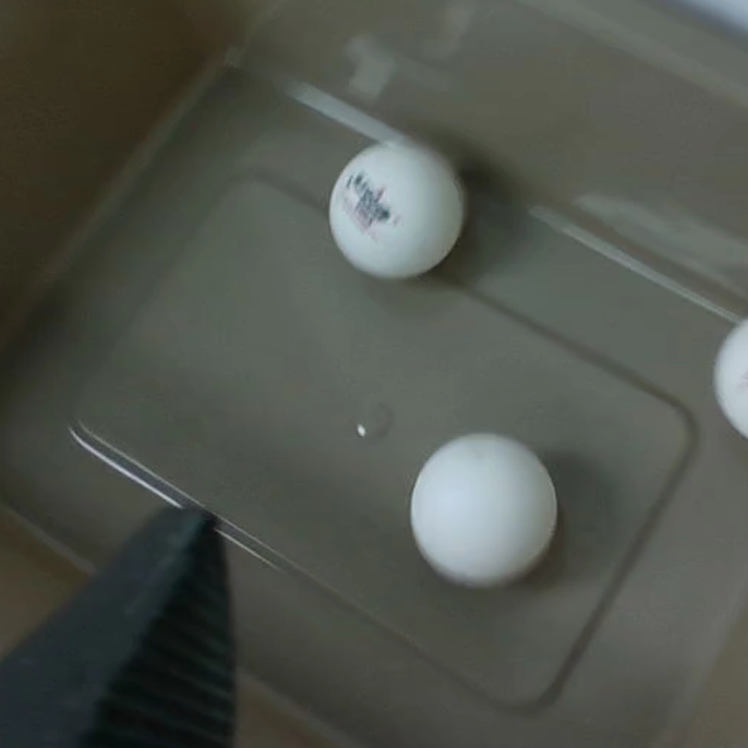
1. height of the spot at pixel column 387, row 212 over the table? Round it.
Approx. 4 cm.
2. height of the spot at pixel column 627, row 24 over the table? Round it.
Approx. 10 cm.
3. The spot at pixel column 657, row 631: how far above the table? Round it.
Approx. 0 cm.
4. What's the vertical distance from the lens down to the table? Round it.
Approx. 39 cm.
